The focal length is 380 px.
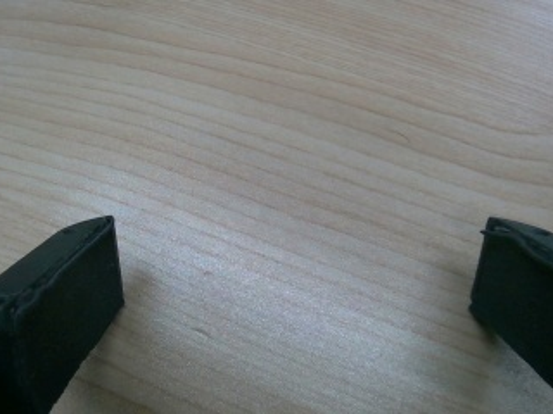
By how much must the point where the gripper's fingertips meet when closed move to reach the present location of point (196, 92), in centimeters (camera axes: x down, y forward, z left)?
(-4.8, 1.5, 3.2)

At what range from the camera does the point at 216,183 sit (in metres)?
0.111

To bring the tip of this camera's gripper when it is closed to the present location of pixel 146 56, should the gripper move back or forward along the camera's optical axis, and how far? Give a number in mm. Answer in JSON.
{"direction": "forward", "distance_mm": 22}

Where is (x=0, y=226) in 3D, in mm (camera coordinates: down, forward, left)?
(6, 103, 79)

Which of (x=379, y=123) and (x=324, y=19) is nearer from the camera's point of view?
(x=379, y=123)

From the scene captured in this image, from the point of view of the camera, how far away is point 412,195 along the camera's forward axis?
0.111 meters

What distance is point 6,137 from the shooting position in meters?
0.117

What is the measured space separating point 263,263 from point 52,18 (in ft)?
0.425

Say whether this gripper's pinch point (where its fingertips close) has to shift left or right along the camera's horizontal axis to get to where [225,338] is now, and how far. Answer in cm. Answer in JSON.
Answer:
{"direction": "left", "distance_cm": 1.7}

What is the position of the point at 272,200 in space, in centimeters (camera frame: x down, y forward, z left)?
(-0.2, 10.9, 0.1)

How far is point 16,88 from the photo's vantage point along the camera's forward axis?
0.413 ft

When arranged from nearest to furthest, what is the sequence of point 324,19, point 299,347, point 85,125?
point 299,347, point 85,125, point 324,19

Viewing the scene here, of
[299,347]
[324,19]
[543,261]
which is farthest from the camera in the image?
[324,19]

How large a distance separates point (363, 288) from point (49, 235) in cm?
8.8

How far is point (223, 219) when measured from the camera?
106 mm

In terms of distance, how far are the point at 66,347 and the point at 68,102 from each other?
0.090 metres

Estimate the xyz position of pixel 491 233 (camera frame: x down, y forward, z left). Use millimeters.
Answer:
(6, 79, -45)

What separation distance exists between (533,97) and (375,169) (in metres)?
0.064

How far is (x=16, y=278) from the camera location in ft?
0.195

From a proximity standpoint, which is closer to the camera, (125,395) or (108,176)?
(125,395)

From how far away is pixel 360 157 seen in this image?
0.117 metres

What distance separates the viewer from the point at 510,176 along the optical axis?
11.5cm

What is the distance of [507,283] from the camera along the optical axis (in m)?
0.077

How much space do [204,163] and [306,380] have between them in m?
0.067

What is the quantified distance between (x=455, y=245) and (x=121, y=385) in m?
0.093

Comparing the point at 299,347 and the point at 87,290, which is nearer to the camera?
the point at 87,290

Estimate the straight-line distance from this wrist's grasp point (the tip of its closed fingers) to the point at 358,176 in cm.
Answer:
2.7
